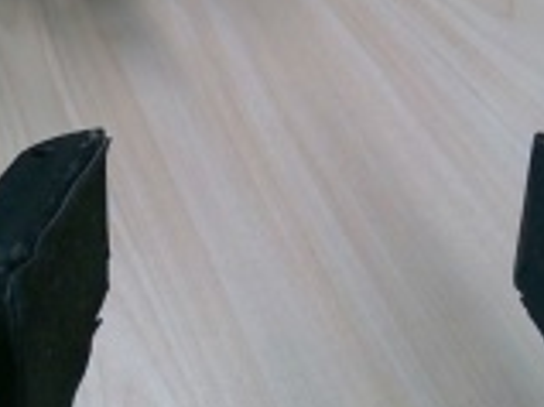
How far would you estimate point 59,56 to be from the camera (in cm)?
30.8

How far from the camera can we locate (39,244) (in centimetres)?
7.3

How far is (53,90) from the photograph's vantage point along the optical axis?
29.9 cm

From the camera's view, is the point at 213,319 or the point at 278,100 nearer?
the point at 213,319

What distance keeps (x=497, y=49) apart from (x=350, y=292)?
9.9cm

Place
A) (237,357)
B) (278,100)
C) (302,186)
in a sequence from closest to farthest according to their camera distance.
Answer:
(237,357) → (302,186) → (278,100)

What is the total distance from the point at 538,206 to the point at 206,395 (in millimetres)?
145

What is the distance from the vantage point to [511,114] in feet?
0.783

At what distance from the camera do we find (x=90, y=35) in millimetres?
310

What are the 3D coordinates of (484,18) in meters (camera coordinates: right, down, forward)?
(0.074, -0.065, 0.260)

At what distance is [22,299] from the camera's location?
0.226ft

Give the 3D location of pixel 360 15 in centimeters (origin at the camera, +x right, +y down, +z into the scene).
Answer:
(3.3, -7.1, 27.6)

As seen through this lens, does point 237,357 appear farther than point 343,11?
No

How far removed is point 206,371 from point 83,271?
0.468ft

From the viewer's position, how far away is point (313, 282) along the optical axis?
0.229 metres

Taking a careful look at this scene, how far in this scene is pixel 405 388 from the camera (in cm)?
20.7

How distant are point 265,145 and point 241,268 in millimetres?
46

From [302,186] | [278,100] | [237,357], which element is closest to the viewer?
[237,357]

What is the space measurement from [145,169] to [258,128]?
4.3 centimetres

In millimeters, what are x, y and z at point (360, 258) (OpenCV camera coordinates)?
(26, 16, 229)

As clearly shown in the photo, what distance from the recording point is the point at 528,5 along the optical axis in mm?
257

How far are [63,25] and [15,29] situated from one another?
2.5cm

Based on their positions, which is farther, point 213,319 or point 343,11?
point 343,11
